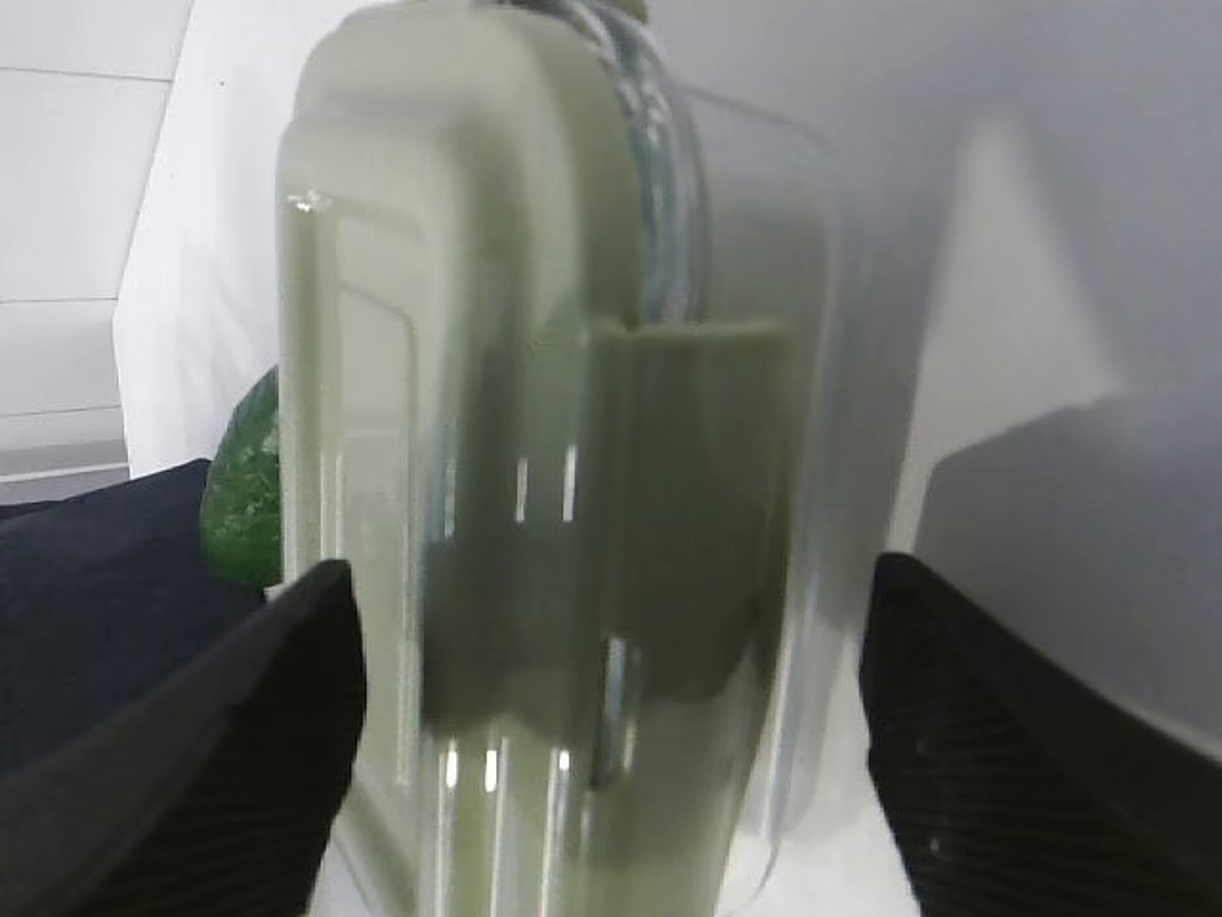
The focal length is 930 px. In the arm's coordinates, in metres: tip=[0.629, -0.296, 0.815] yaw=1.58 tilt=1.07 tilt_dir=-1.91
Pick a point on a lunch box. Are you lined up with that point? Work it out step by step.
Lunch box: at (554, 440)
Where the gripper would land if it went straight down: (605, 619)
Gap right in the image ≈ 0.015 m, after correcting for the viewing angle (in raw pixels, the point is left of the landing spot)
Gap up in the image ≈ 0.027 m
Image right, in the arm's axes = (cos(yaw), sin(yaw)) = (cos(1.58), sin(1.58)) = (-0.009, 1.000)
Image up, in the arm's axes = (-sin(yaw), cos(yaw)) = (-1.000, -0.009)
Move = gap right × image right + gap up × image up = 0.015 × (-0.009, 1.000) + 0.027 × (-1.000, -0.009) = (-0.027, 0.015) m
Goal = tip + move = (0.629, -0.296) + (-0.027, 0.015) = (0.602, -0.281) m
Distance to move = √((-0.027)² + 0.015²) = 0.031 m
Lined up (within 0.02 m)? 0.031 ≥ 0.02, so no
